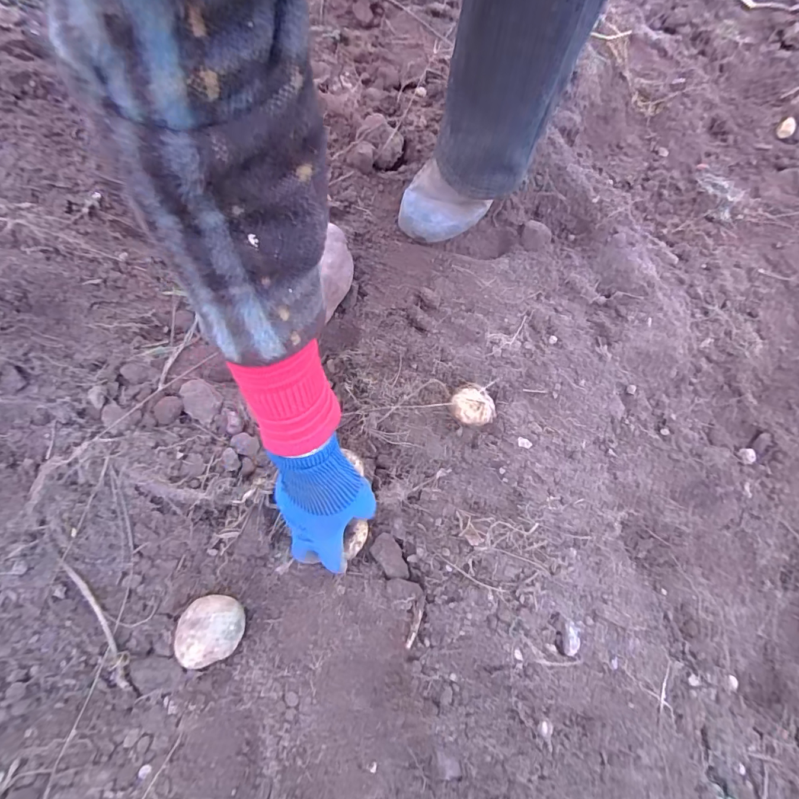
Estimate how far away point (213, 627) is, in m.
0.406
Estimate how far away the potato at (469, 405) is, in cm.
50.6
